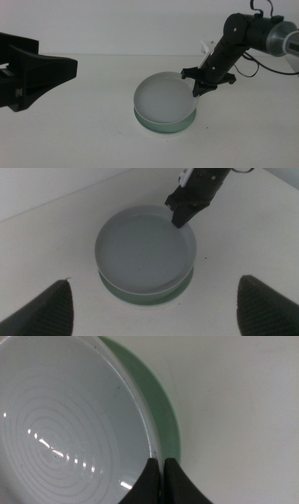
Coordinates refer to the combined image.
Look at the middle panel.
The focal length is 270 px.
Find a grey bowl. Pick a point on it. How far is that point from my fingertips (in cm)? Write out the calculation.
Where the fingertips would meet: pixel (154, 298), depth ≈ 11.9 cm
Grey bowl: pixel (146, 246), depth ≈ 51.9 cm
Forward = object depth - fingertip depth = 51.9 - 11.9 = 40.0 cm
Right of the fingertips ≈ -0.3 cm
Down from the fingertips ≈ 0.2 cm
Distance = √(forward² + right² + down²) = √(40.0² + (-0.3)² + 0.2²) = 40.0 cm
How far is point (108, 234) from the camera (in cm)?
53.0
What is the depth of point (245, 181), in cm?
75.3
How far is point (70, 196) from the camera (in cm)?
70.5
